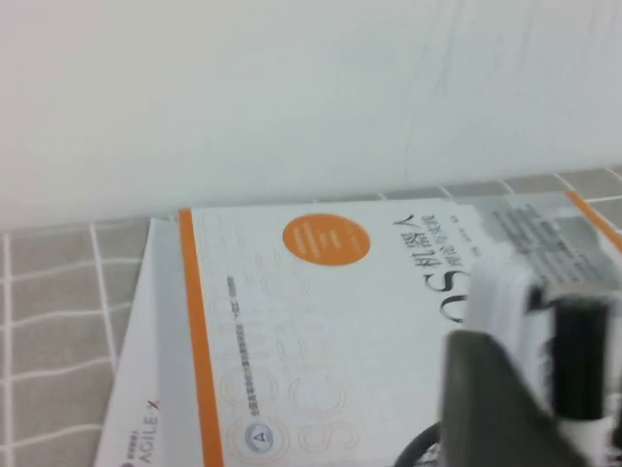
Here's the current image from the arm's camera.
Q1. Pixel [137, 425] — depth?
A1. 30.9 cm

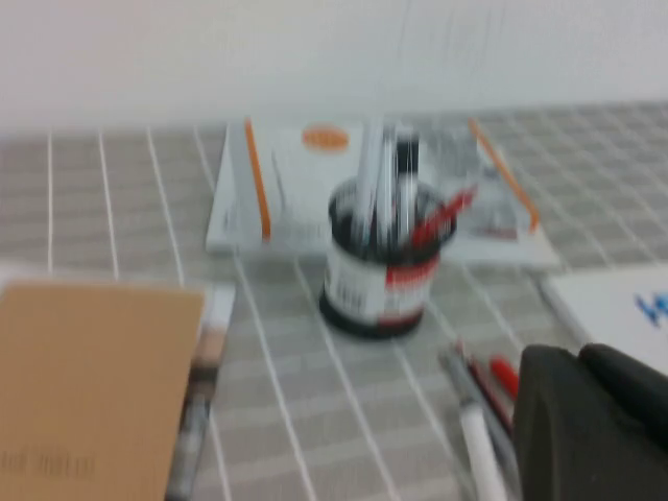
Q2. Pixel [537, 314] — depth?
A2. 50.1 cm

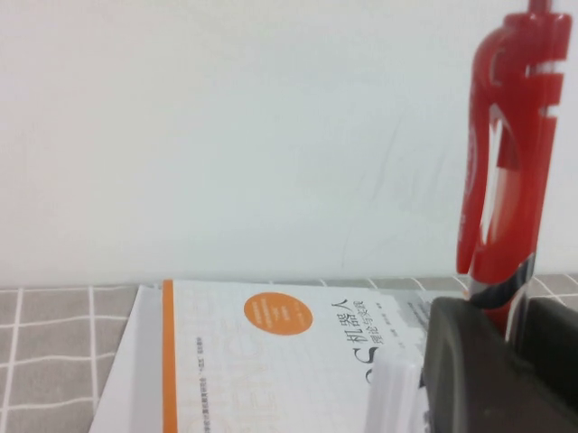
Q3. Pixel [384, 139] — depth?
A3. 43.8 cm

